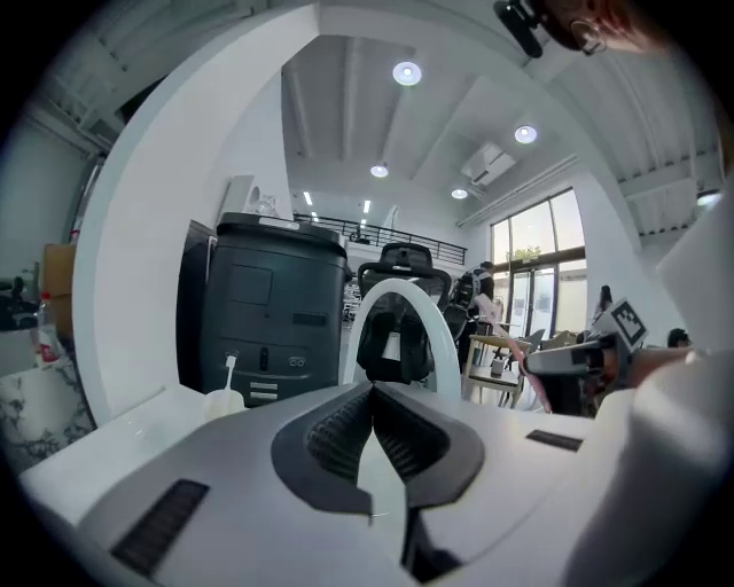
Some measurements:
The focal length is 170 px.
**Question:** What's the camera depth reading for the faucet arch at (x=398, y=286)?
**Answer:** 0.16 meters.

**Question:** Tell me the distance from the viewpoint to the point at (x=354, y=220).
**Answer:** It's 5.77 meters away.

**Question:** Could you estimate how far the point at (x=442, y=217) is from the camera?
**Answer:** The point at (x=442, y=217) sits about 5.75 meters away.

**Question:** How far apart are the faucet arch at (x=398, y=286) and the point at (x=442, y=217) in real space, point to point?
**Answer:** I'd say 6.84 meters.

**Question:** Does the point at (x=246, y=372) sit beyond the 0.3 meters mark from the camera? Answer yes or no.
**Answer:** yes

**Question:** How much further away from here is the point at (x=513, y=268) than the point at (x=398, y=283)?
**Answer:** About 4.31 meters.

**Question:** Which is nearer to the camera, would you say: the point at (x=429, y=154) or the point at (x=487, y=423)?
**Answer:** The point at (x=487, y=423).

